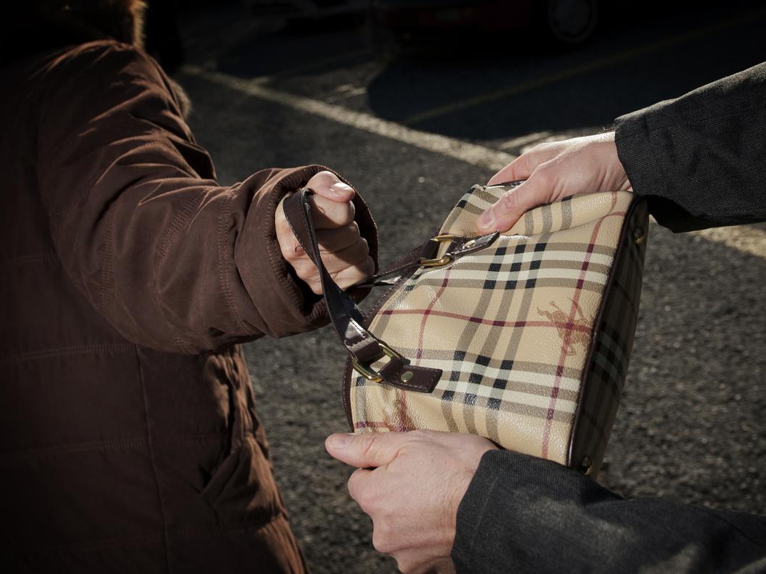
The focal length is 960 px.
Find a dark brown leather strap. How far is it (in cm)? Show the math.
Position in the image: (351, 313)
Endpoints: (281, 201), (405, 389)
Apparent span = sqrt((405 - 281)**2 + (389 - 201)**2) = 225 px
Physical span ~ 17.8 cm
Distance = focal length * physical span / apparent span = 960 * 17.8 / 225 = 75.9 cm
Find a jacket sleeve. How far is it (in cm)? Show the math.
Position in the image: (161, 212)
Endpoints: (41, 70), (273, 335)
Apparent span = sqrt((273 - 41)**2 + (335 - 70)**2) = 352 px
Physical span ~ 29.3 cm
Distance = focal length * physical span / apparent span = 960 * 29.3 / 352 = 79.9 cm
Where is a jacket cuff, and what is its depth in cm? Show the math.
Position in the image: (274, 269)
Endpoints: (281, 335), (291, 168)
Apparent span = sqrt((291 - 281)**2 + (335 - 168)**2) = 167 px
Physical span ~ 13.1 cm
Distance = focal length * physical span / apparent span = 960 * 13.1 / 167 = 75.3 cm
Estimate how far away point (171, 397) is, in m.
0.889
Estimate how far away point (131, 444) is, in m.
0.882
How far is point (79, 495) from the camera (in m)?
0.886
